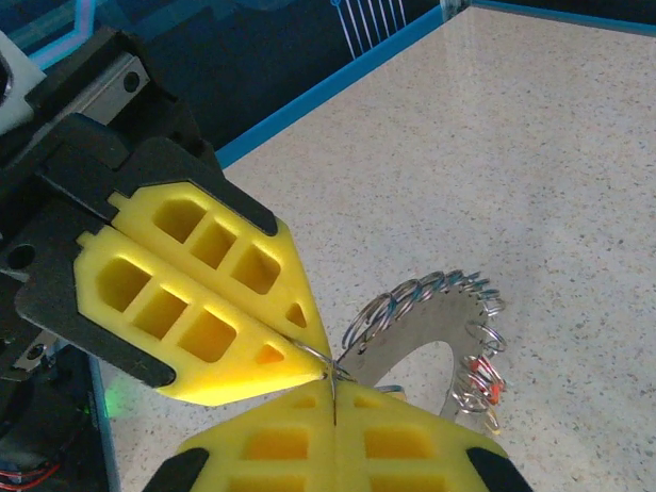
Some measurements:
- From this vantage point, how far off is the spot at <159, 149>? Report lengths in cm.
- roughly 10.3 cm
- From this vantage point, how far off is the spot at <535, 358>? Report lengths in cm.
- roughly 29.2 cm
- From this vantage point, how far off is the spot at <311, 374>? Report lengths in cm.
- roughly 10.2 cm
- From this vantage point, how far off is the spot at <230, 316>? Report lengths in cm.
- roughly 9.8 cm
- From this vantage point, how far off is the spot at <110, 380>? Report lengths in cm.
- roughly 41.0 cm
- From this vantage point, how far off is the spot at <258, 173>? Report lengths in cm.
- roughly 55.8 cm
